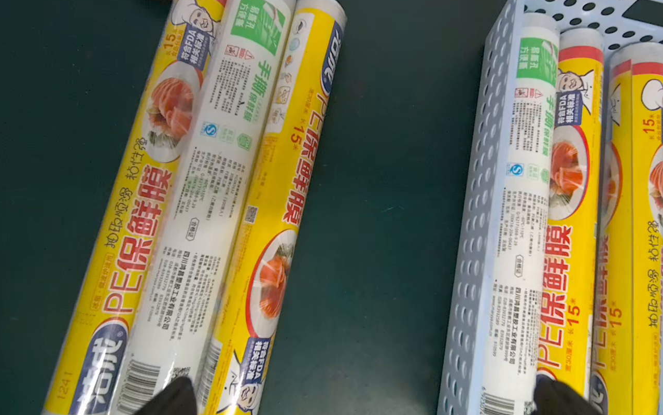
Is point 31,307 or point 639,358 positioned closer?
point 639,358

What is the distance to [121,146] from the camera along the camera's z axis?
0.287 meters

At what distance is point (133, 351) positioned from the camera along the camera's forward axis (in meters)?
0.220

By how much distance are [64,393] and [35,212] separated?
0.130 m

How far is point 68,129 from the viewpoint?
0.290 m

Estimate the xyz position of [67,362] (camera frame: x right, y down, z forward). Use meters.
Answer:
(-0.155, 0.086, 0.227)

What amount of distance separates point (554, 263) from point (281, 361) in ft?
0.663

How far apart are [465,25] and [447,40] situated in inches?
0.85

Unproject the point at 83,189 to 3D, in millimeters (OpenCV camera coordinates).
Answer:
(-182, -13, 283)

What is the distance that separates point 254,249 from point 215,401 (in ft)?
0.286

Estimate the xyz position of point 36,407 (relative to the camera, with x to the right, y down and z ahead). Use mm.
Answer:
(-198, 128, 263)

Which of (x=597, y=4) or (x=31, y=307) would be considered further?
(x=31, y=307)

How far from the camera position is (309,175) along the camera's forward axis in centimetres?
25.0

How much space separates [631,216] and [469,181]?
0.111m

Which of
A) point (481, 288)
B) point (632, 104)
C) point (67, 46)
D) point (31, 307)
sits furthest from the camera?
point (67, 46)

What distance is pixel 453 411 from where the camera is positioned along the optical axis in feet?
0.686

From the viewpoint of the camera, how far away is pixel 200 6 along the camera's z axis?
0.260 meters

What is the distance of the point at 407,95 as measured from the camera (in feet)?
0.925

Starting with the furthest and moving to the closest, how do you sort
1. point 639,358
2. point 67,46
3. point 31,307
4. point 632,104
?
point 67,46
point 31,307
point 632,104
point 639,358

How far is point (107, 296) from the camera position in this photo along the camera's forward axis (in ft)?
0.759

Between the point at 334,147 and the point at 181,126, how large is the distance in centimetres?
10.8

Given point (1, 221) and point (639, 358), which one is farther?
point (1, 221)

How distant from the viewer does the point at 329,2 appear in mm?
256
